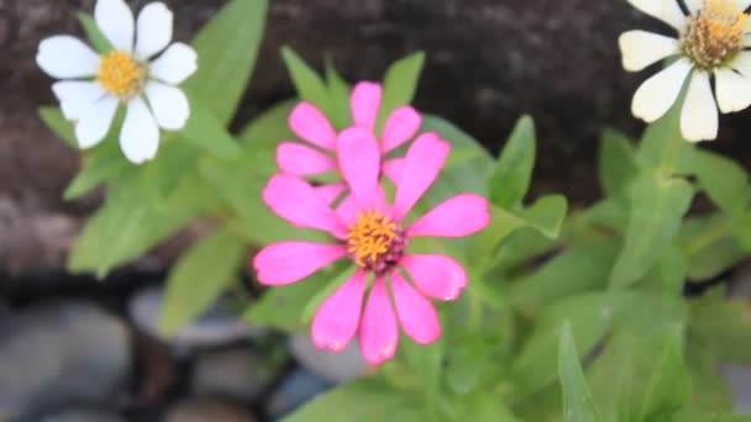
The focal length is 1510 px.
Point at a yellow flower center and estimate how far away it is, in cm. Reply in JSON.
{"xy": [374, 241], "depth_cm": 36.8}
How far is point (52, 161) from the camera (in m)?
0.537
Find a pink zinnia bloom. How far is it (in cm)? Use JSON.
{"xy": [372, 246], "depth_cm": 36.6}
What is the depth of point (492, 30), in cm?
47.4
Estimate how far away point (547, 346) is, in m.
0.430
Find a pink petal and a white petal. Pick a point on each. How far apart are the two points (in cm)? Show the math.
Pink petal: at (294, 260), depth ~ 35.8 cm
White petal: at (699, 110), depth ~ 35.9 cm
Offset in the image plane ~ 10.3 cm
Depth offset = 35.9 - 35.8 = 0.1 cm
Total distance = sqrt(offset in the image plane**2 + depth offset**2) = sqrt(10.3**2 + 0.1**2) = 10.3 cm
